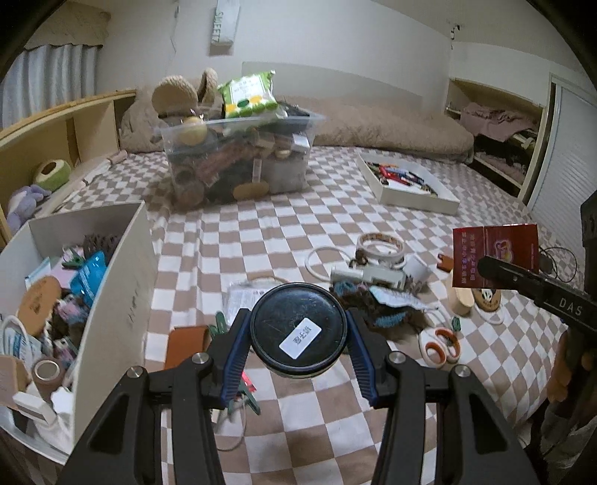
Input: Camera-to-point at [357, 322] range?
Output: 102 millimetres
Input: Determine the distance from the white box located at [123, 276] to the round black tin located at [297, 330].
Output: 188 millimetres
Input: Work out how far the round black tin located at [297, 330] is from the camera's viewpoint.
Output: 104 millimetres
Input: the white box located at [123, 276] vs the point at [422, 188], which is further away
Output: the point at [422, 188]
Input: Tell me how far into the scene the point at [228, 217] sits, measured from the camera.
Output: 457 millimetres
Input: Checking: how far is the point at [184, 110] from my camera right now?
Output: 350 millimetres
